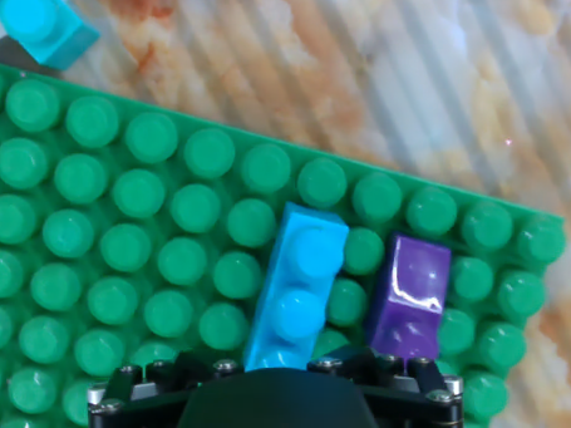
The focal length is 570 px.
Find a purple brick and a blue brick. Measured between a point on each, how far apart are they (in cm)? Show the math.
Purple brick: at (405, 310), depth: about 30.1 cm
Blue brick: at (305, 262), depth: about 27.6 cm
Offset in the image plane: about 6.1 cm
Depth offset = 30.1 - 27.6 = 2.5 cm
Total distance = sqrt(offset in the image plane^2 + depth offset^2) = sqrt(6.1^2 + 2.5^2) = 6.6 cm
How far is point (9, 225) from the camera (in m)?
0.308
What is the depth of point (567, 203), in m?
0.359
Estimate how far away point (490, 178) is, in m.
0.355
